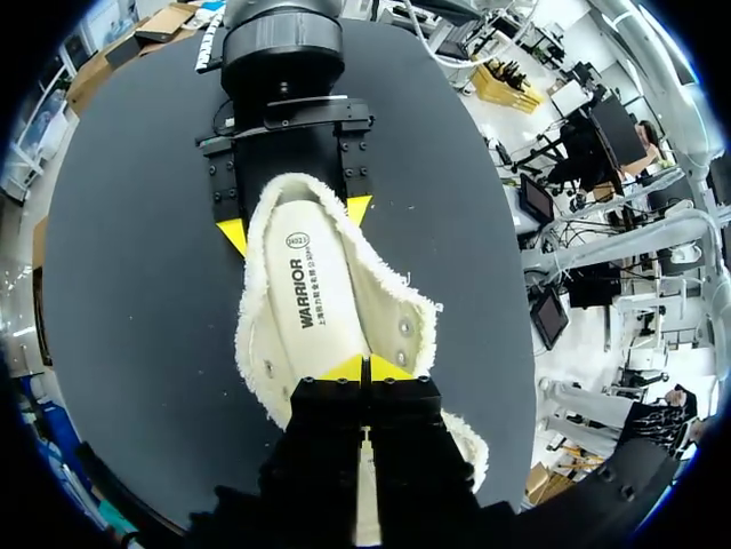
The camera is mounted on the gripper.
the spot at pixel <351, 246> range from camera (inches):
6.3
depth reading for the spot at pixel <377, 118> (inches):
9.4
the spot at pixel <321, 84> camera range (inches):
4.7
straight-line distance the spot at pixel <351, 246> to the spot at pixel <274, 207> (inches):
2.5
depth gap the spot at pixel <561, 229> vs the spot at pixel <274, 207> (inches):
30.9
